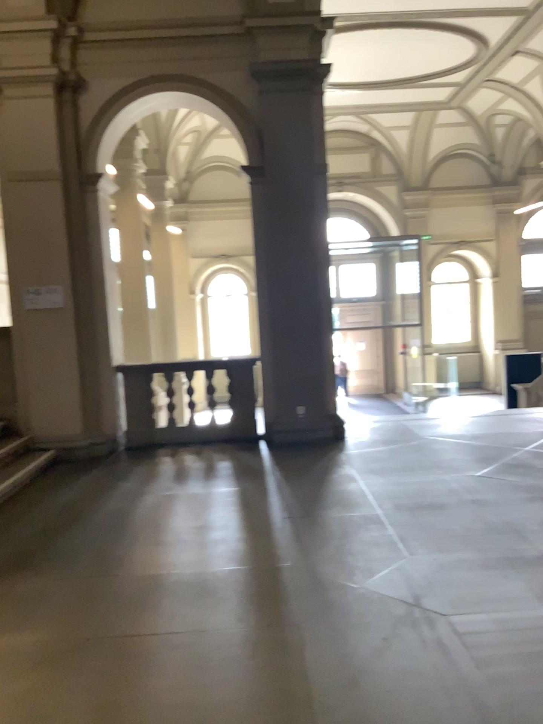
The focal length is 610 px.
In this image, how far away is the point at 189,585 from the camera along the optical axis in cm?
347

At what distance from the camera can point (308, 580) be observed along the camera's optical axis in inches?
136

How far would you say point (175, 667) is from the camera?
268cm

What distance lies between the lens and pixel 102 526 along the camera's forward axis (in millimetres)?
4500

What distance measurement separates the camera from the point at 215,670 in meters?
2.64

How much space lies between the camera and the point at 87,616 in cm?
317

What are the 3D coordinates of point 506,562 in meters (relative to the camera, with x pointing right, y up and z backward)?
(1.37, -1.21, -3.53)

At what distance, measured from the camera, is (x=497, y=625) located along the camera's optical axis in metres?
2.88

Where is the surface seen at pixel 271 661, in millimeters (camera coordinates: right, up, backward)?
(6, -1362, -2686)

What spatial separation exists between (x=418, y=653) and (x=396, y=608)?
0.40 m

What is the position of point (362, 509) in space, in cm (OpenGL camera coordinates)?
(69, -117, -457)

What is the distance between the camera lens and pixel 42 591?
11.5 feet

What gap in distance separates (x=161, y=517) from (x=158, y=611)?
147cm

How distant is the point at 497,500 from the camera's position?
4.54 metres
